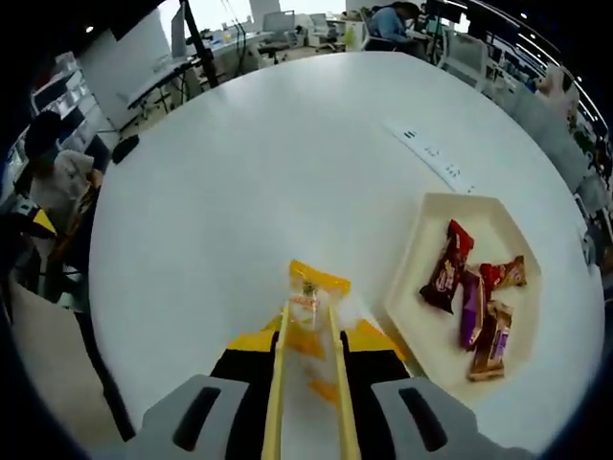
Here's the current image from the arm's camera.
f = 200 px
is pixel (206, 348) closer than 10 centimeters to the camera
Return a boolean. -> false
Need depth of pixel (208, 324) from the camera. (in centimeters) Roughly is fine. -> Approximately 16 centimeters.
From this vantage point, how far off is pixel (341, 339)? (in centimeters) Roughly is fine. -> 9 centimeters or so.
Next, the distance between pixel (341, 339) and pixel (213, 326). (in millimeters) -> Roughly 132 millimeters.
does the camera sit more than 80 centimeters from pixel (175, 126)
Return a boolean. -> false
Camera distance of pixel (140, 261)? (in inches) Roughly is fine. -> Pixel (140, 261) sits about 8 inches away.
